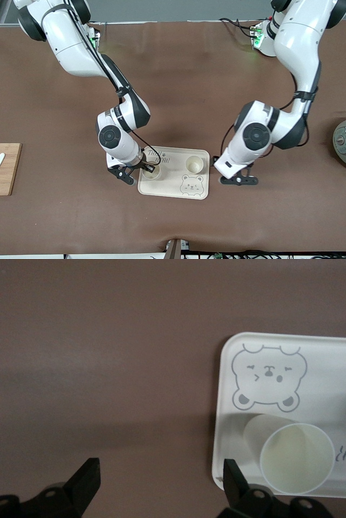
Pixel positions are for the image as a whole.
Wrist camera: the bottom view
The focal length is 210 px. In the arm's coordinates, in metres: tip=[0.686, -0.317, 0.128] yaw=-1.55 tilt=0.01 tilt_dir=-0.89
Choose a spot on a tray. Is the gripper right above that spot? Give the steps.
Tray: pixel (330, 356)
Going straight down, the gripper lands at: (166, 427)
Gap right in the picture ≈ 0.224 m
Gap up in the picture ≈ 0.095 m
Picture right, in the arm's axes = (cos(yaw), sin(yaw)) = (cos(-1.55), sin(-1.55)) = (0.021, -1.000)
Picture up, in the arm's axes = (-sin(yaw), cos(yaw)) = (1.000, 0.021)
Move = gap right * picture right + gap up * picture up = 0.224 * (0.021, -1.000) + 0.095 * (1.000, 0.021) = (0.100, -0.222) m
Goal = tip + move = (0.686, -0.317) + (0.100, -0.222) = (0.786, -0.539) m
Length of the move = sqrt(0.100^2 + (-0.222)^2) = 0.243 m
Lined up (within 0.02 m)? 0.243 >= 0.02, so no
